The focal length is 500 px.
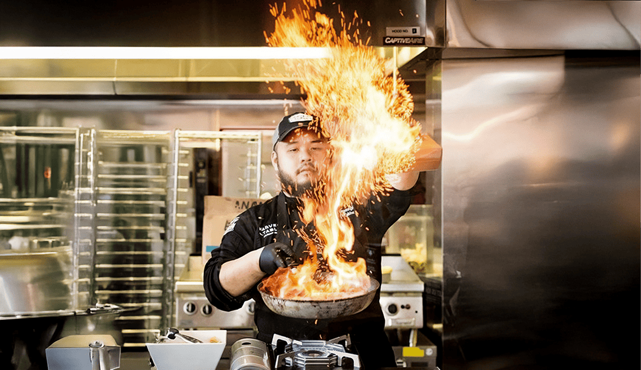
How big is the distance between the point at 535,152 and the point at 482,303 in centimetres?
85

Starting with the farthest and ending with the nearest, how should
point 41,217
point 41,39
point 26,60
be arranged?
point 41,217 → point 26,60 → point 41,39

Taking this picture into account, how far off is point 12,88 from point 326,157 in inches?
95.5

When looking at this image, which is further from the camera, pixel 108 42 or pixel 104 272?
pixel 104 272

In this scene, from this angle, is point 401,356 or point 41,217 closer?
point 401,356

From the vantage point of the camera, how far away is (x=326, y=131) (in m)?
2.56

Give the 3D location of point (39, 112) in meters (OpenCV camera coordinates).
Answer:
(-2.08, -0.54, 3.67)

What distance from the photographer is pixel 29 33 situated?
7.84ft

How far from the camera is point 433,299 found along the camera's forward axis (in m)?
2.70

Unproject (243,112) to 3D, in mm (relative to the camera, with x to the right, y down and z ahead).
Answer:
(-555, -527, 3596)

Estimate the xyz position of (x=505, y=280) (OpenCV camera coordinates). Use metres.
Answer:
(0.98, 0.51, 2.62)

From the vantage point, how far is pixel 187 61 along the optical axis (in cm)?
331

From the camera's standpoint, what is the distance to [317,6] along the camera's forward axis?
2424mm

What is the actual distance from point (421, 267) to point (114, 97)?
8.24ft

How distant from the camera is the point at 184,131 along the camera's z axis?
3625mm

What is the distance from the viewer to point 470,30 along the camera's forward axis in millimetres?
2514

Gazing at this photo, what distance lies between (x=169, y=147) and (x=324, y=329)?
200 cm

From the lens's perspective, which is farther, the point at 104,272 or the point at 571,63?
the point at 104,272

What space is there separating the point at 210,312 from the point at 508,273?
5.47 ft

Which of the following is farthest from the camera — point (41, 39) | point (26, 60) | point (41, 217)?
point (41, 217)

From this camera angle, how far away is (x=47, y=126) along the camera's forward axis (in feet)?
12.1

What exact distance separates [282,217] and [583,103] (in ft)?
5.62

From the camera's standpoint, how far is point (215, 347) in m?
1.92
